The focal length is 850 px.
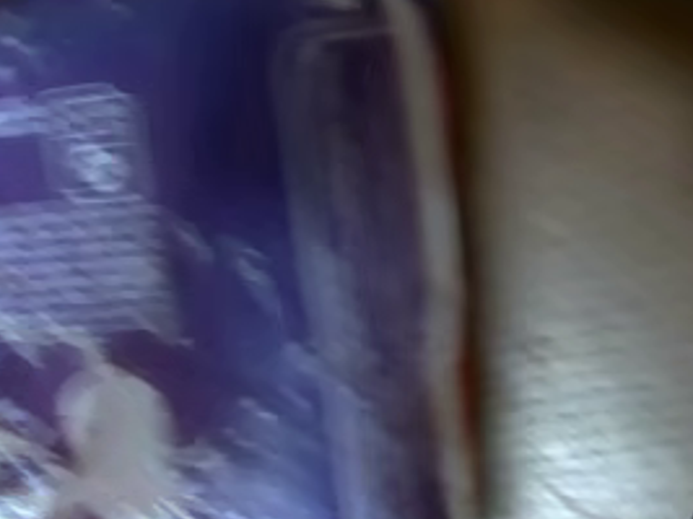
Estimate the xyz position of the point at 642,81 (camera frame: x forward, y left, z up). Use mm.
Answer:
(127, -45, 27)

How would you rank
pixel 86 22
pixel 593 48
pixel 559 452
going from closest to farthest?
pixel 86 22, pixel 593 48, pixel 559 452

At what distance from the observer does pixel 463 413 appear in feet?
0.497

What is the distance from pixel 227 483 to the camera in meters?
0.120

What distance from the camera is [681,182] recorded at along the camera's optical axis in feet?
0.426

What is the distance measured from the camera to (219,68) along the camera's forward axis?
0.104 m

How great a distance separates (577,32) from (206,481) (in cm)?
8.6

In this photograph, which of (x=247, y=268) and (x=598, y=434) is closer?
(x=247, y=268)

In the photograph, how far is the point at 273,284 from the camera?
0.110 meters

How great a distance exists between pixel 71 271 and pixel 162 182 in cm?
2.0

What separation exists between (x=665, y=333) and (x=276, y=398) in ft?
0.218

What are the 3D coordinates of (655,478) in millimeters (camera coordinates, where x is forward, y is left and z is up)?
(146, -54, -39)

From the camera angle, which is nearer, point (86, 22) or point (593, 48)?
point (86, 22)

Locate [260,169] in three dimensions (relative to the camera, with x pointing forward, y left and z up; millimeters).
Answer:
(106, 11, 11)

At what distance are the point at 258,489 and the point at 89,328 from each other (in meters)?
0.033

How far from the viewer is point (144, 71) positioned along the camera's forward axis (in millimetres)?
106

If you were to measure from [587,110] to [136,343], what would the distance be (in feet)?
0.250

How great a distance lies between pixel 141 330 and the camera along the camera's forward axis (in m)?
0.116

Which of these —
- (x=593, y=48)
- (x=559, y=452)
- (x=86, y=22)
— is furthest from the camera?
(x=559, y=452)

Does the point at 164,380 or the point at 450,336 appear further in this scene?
the point at 450,336

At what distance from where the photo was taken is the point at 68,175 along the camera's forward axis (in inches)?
4.45

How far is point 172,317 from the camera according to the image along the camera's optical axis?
114 mm
